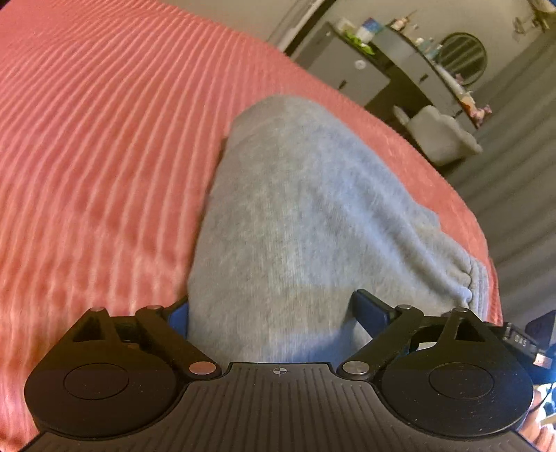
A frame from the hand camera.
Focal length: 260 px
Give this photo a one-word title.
Bedroom
The point at [305, 215] and the point at [441, 139]: which of them is farther from the lens? Reply in plain English.
the point at [441, 139]
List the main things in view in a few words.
Grey cloth, reddish bedspread, dresser, black gripper
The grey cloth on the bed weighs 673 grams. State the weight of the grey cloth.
The grey cloth weighs 673 grams.
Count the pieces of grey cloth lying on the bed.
There is one piece of grey cloth on the bed.
Tell me the distance between the camera and the red bedspread at [104, 156]. Reply in plain English.
Approximately 0.5 ft.
distance from camera to the surface at [402, 85]? Reply in plain English.
I'd say 4.5 ft.
